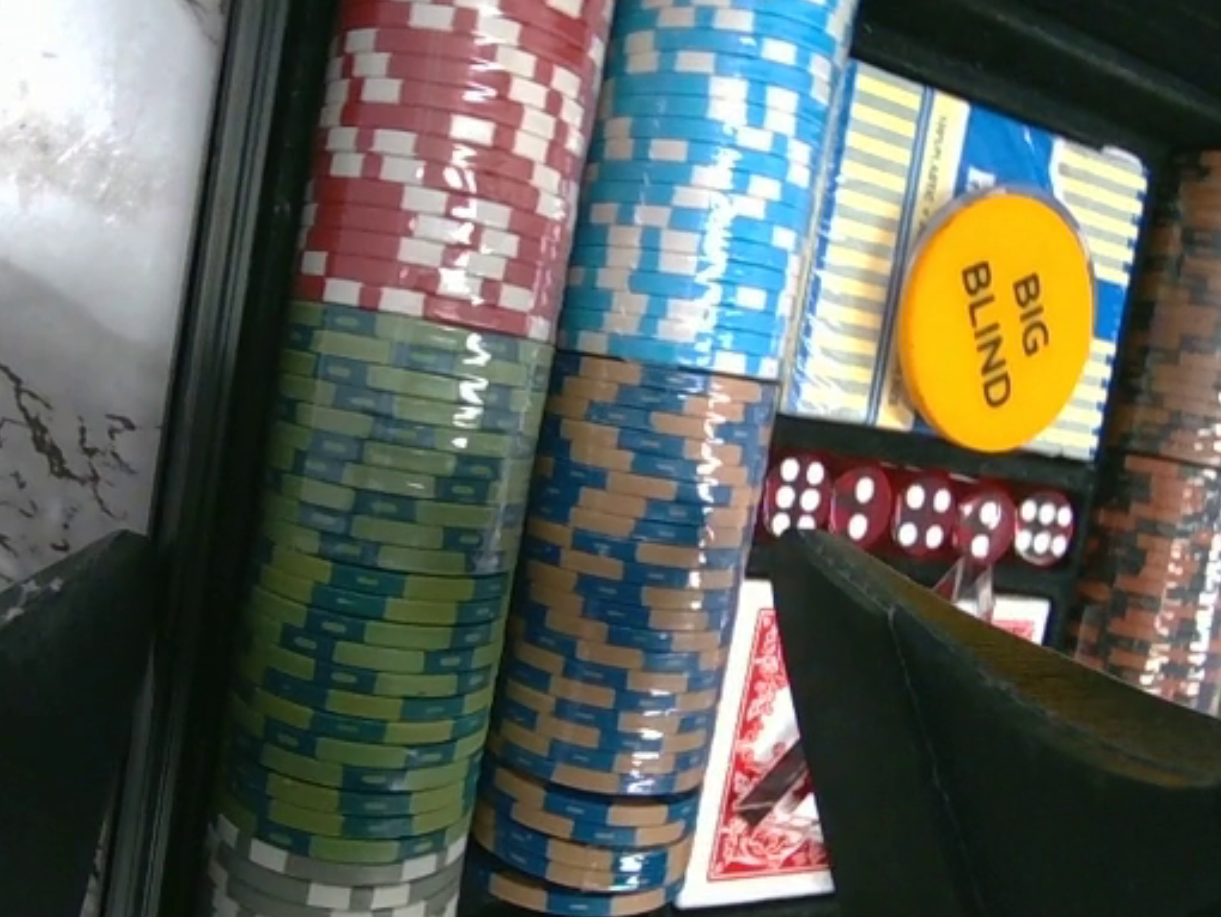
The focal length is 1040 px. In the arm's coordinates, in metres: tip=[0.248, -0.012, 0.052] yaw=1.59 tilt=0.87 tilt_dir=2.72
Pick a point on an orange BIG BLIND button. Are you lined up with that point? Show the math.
Orange BIG BLIND button: pixel (997, 283)
Going straight down, the gripper lands at: (474, 552)
Offset right in the picture ~ 0.107 m
Offset up in the picture ~ 0.040 m
Picture right, in the arm's axes = (cos(yaw), sin(yaw)) = (cos(1.59), sin(1.59)) = (-0.019, 1.000)
Picture up, in the arm's axes = (-sin(yaw), cos(yaw)) = (-1.000, -0.019)
Move = offset right * picture right + offset up * picture up = 0.107 * (-0.019, 1.000) + 0.040 * (-1.000, -0.019) = (-0.042, 0.106) m
New position = tip + move = (0.248, -0.012) + (-0.042, 0.106) = (0.206, 0.094) m
Length of the move = sqrt((-0.042)**2 + 0.106**2) = 0.114 m
Lined up (within 0.02 m)? 0.114 >= 0.02, so no
